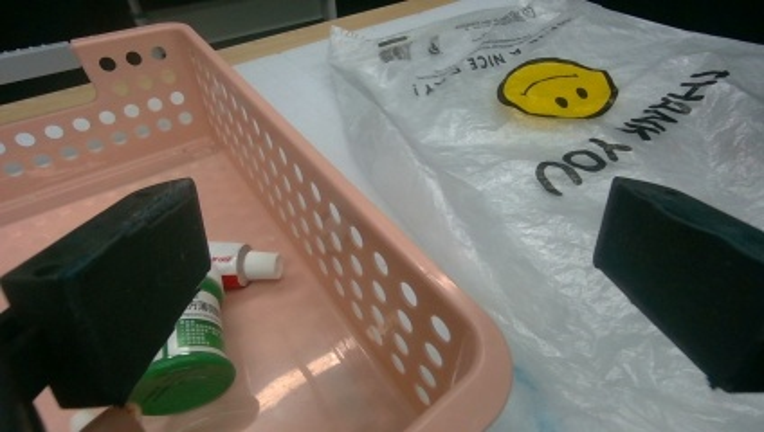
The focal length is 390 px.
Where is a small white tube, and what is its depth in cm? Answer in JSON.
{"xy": [245, 265], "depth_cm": 19.7}
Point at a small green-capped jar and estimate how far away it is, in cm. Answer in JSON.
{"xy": [190, 375], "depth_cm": 14.5}
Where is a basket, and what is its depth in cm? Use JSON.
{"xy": [370, 351], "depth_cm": 17.7}
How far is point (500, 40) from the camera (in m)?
0.43
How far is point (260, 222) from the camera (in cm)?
23.9
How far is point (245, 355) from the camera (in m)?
0.18
